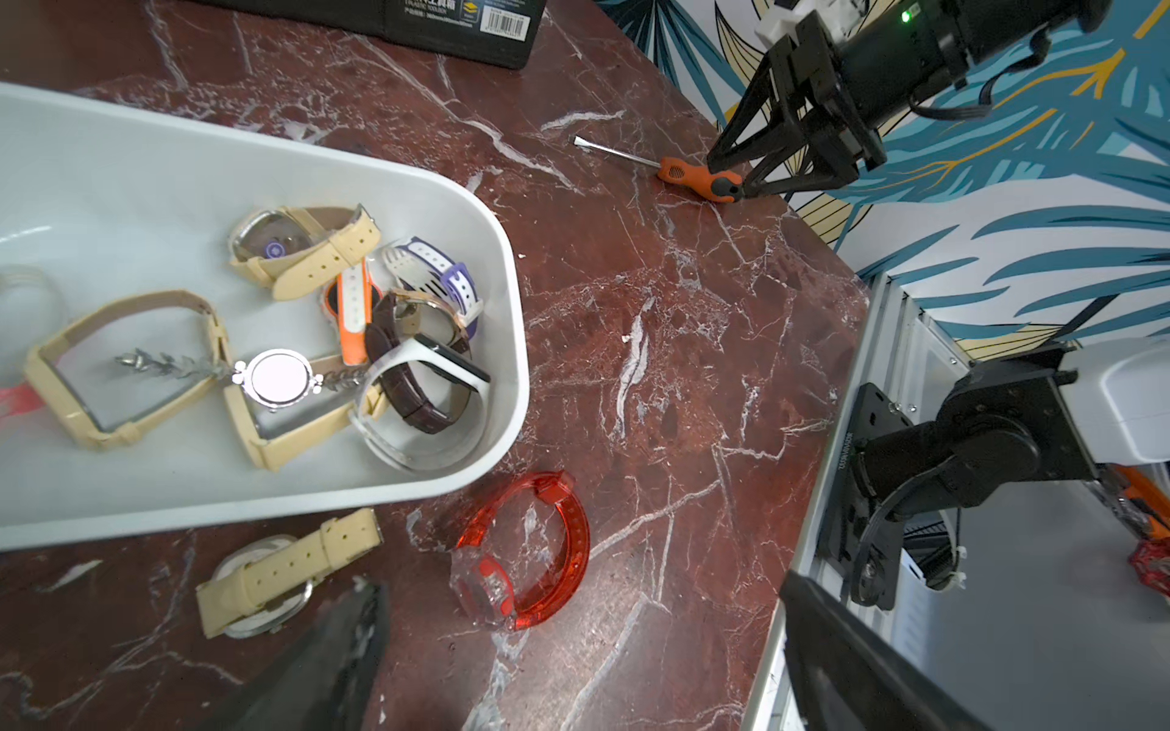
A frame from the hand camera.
With x increasing rightward, is the step dx from the image centre to the beige watch at 335,245 positive?
No.
Which way should the camera turn, left or right, for the beige watch at 335,245 to leave the frame before whatever is at the centre of the current view does?
Right.
